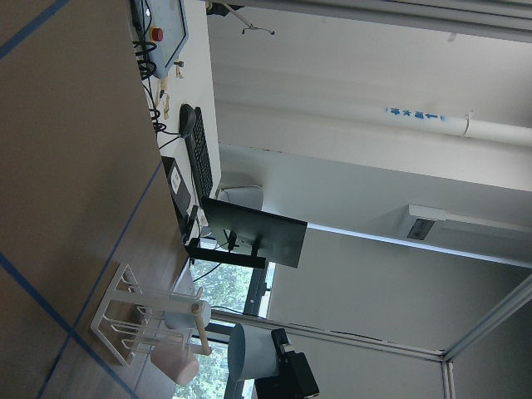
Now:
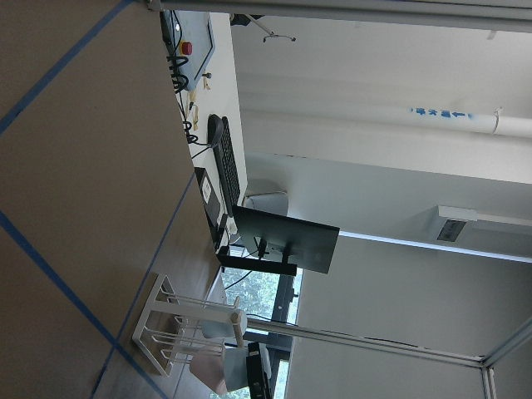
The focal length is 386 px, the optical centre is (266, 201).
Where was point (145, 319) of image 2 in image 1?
[105, 308]
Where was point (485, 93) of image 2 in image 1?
[458, 96]
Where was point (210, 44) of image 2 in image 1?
[184, 32]
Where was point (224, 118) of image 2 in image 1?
[198, 108]
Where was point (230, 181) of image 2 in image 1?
[202, 173]
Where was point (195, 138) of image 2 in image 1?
[164, 127]
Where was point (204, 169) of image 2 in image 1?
[173, 159]
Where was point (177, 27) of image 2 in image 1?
[147, 12]
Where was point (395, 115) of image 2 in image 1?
[370, 113]
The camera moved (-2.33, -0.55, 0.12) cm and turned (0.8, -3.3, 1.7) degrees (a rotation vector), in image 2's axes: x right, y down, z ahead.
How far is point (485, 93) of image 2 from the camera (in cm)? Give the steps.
In image 1: (458, 96)
Lens distortion: small
Without the rotation = (458, 96) rotated by (-0.8, 3.3, -1.7) degrees = (483, 92)
Shift in x = 483 − 485 = -2 px, too small to triangulate
Depth ≈ 263.0 cm
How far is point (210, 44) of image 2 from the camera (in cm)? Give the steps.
In image 1: (184, 32)
Lens distortion: small
Without the rotation = (184, 32) rotated by (-0.8, 3.3, -1.7) degrees = (203, 42)
Shift in x = 203 − 210 = -7 px, too small to triangulate
Depth ≈ 106.4 cm
